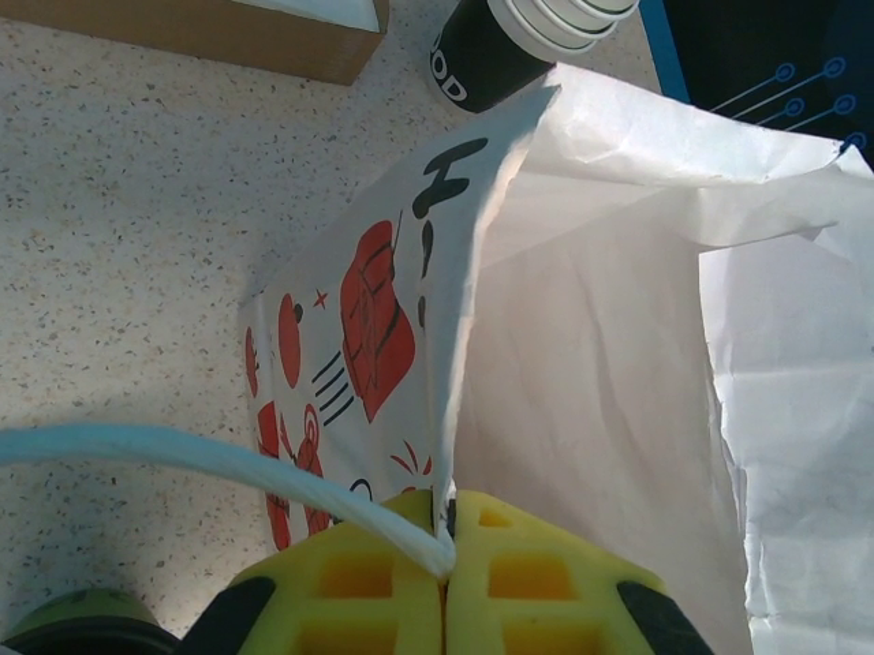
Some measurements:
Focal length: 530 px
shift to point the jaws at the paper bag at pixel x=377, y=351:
1.4 cm to the left; 2.0 cm up.
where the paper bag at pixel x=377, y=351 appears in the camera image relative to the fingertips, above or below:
Above.
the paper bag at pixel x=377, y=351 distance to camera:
10.8 cm.
